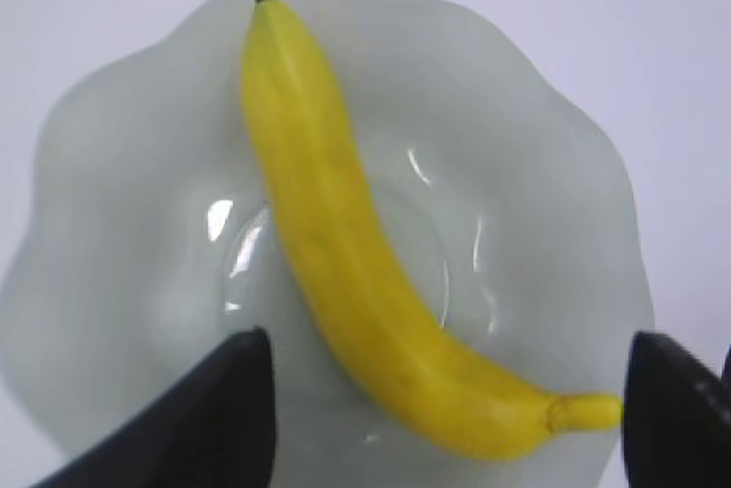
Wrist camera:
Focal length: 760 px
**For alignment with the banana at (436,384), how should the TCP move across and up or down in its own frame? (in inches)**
0.1 inches to the left and 3.2 inches down

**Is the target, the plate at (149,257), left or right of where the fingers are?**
left

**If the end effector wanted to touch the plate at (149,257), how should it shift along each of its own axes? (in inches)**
4.2 inches to the left, 2.0 inches down and 6.0 inches forward

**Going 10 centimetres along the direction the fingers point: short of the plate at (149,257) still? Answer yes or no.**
yes

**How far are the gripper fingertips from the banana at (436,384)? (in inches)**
roughly 5.6 inches

